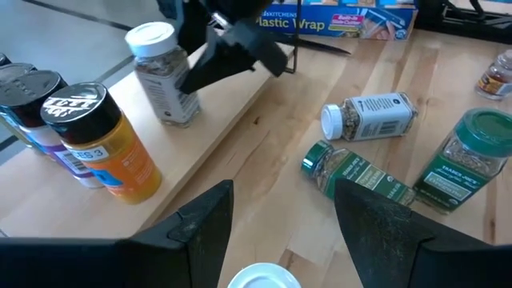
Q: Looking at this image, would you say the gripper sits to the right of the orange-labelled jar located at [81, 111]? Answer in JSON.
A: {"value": true}
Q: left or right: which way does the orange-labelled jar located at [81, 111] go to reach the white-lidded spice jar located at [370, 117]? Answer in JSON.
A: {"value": "right"}
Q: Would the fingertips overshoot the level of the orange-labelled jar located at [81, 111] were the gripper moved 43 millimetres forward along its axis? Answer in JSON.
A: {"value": false}
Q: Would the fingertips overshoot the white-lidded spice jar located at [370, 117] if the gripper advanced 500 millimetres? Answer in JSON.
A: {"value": true}
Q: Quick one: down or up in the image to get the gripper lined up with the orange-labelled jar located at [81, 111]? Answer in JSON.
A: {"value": "up"}
